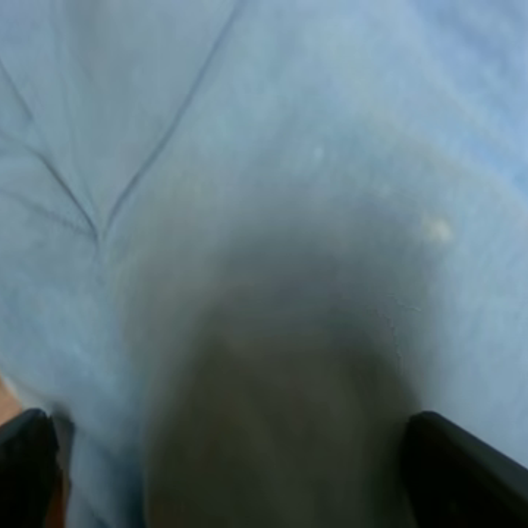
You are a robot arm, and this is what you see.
(1) If the gripper were to line up with the cloth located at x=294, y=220, would it shift left or right?
(A) left (B) right
Solution: B
(2) What's the remaining forward stroke to the cloth?
(A) 13.0 centimeters (B) 2.8 centimeters (C) 6.1 centimeters (D) 1.3 centimeters
Solution: B
